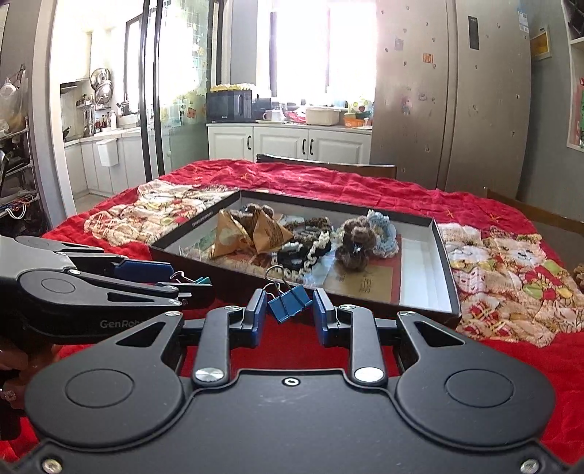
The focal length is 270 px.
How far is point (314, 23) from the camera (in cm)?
185.1
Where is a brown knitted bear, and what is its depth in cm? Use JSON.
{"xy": [360, 239], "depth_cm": 28.1}
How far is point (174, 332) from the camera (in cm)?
7.3
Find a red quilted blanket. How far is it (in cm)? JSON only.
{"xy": [288, 346], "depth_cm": 21.0}
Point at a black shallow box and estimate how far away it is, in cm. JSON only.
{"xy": [424, 279], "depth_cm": 28.6}
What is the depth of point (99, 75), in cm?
259.1
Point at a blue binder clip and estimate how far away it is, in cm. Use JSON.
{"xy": [287, 305], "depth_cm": 13.5}
